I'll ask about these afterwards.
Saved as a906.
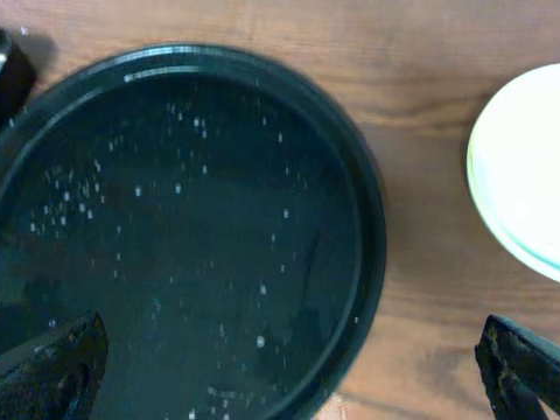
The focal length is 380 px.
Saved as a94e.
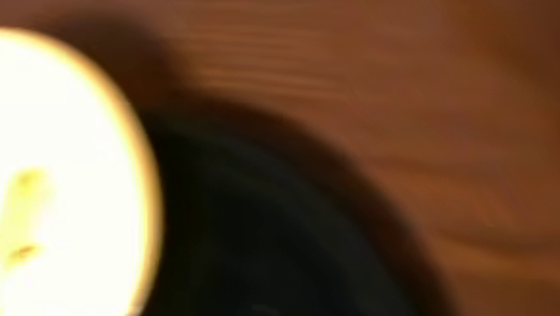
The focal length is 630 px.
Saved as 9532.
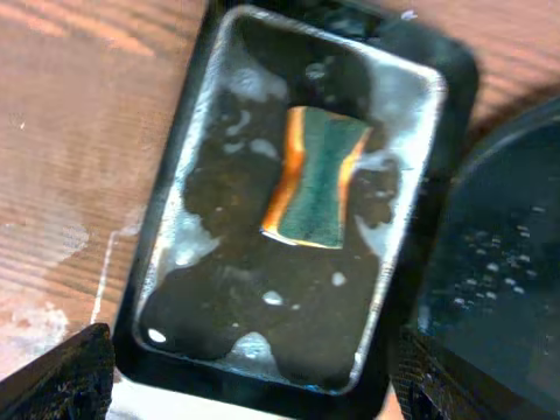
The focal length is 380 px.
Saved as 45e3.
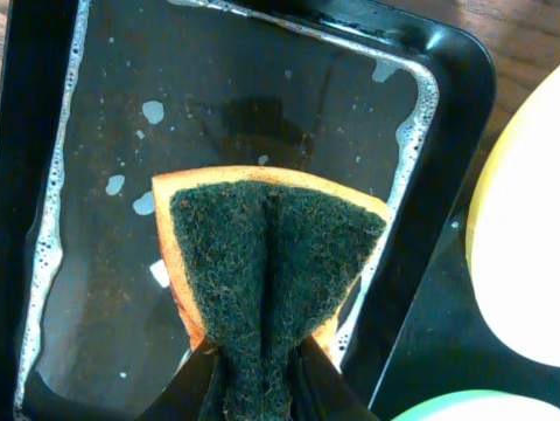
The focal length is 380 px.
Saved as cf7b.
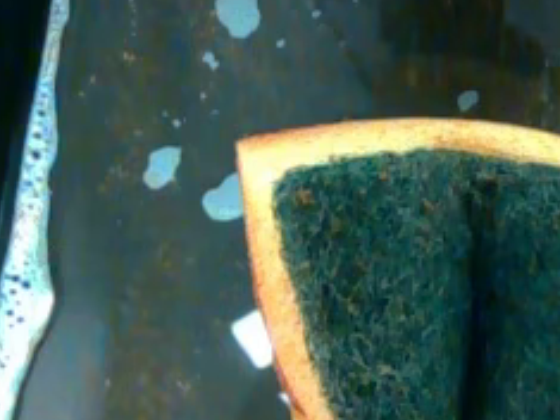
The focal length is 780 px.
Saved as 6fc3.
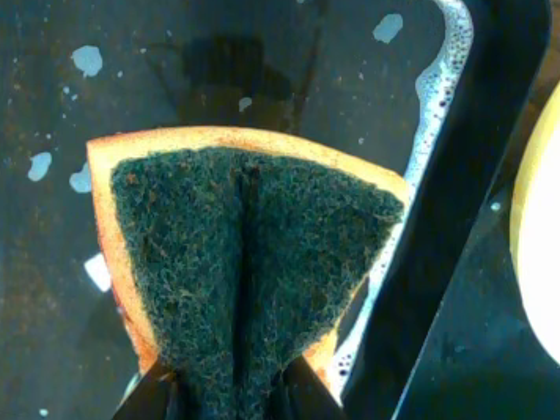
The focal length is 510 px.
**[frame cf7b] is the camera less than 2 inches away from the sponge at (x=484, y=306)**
nope

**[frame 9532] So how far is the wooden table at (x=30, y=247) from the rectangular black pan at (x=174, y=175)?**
4.4 inches

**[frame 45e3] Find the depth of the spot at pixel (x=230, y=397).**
3.2 inches

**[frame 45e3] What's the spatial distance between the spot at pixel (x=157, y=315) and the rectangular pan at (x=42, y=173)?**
3.7 inches

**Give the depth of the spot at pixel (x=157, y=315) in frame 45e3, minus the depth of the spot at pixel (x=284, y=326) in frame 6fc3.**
4.6 inches

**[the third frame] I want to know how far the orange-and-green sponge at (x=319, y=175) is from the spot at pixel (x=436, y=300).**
5.6 inches

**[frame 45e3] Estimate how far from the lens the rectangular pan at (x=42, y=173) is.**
6.9 inches

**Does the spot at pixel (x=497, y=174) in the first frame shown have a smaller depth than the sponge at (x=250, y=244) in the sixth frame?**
nope

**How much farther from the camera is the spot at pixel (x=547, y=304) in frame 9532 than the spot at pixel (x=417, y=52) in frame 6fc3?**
5.1 inches

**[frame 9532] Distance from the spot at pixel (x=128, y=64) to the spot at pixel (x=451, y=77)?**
9.0 inches

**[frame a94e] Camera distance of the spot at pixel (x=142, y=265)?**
12.1 inches

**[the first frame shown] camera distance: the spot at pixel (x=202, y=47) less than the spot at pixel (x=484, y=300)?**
nope

